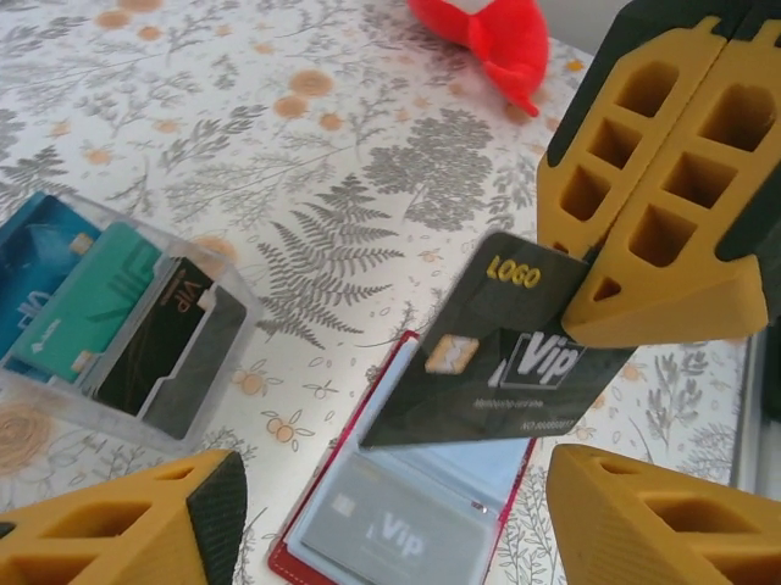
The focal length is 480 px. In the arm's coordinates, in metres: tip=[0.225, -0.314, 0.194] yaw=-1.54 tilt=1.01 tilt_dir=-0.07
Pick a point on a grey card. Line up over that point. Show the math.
Grey card: pixel (391, 530)
Where the gripper would land: (346, 546)
Error right in the image ≈ 0.023 m
Error up in the image ≈ 0.008 m
Image right, in the arm's axes = (cos(yaw), sin(yaw)) = (cos(-1.54), sin(-1.54)) = (0.031, -1.000)
Image up, in the arm's axes = (-sin(yaw), cos(yaw)) = (1.000, 0.031)
Move = error right * image right + error up * image up = 0.023 * (0.031, -1.000) + 0.008 * (1.000, 0.031) = (0.009, -0.023) m
New position = tip + move = (0.225, -0.314) + (0.009, -0.023) = (0.234, -0.337) m
Length of the move = sqrt(0.009^2 + (-0.023)^2) = 0.025 m
Lined up to begin with (within 0.02 m)? 0.025 >= 0.02, so no
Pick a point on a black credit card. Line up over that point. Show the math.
Black credit card: pixel (488, 354)
Where the gripper would land: (346, 546)
Error right in the image ≈ 0.020 m
Error up in the image ≈ 0.023 m
Image right, in the arm's axes = (cos(yaw), sin(yaw)) = (cos(-1.54), sin(-1.54)) = (0.031, -1.000)
Image up, in the arm's axes = (-sin(yaw), cos(yaw)) = (1.000, 0.031)
Move = error right * image right + error up * image up = 0.020 * (0.031, -1.000) + 0.023 * (1.000, 0.031) = (0.024, -0.019) m
New position = tip + move = (0.225, -0.314) + (0.024, -0.019) = (0.249, -0.333) m
Length of the move = sqrt(0.024^2 + (-0.019)^2) = 0.031 m
Lined up to begin with (within 0.02 m)? 0.031 >= 0.02, so no
